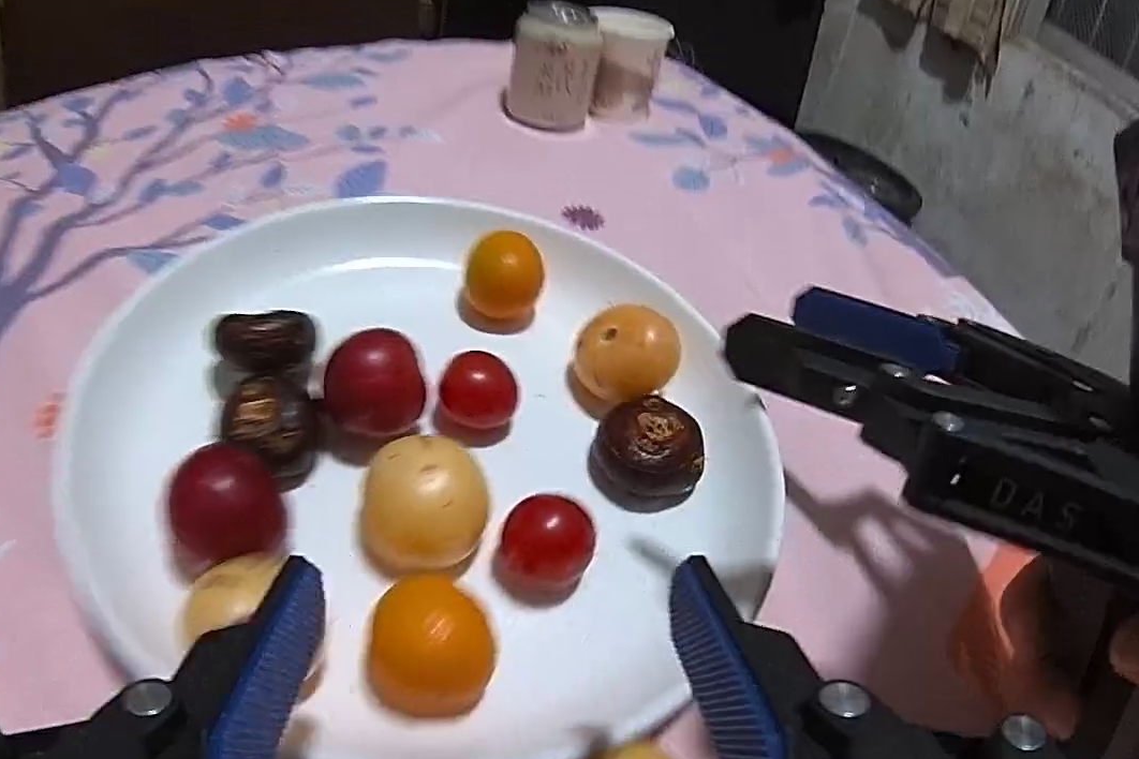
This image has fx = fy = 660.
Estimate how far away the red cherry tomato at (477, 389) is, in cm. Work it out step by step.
Actual size ≈ 2.9 cm
Edge pixels: (440, 380), (517, 400)
Size in pixels = √((517 - 440)² + (400 - 380)²) = 80 px
Depth = focal length × actual size / size in pixels = 660 × 2.9 / 80 = 23.9 cm
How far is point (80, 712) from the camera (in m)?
0.16
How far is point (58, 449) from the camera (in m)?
0.18
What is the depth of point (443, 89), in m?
0.50
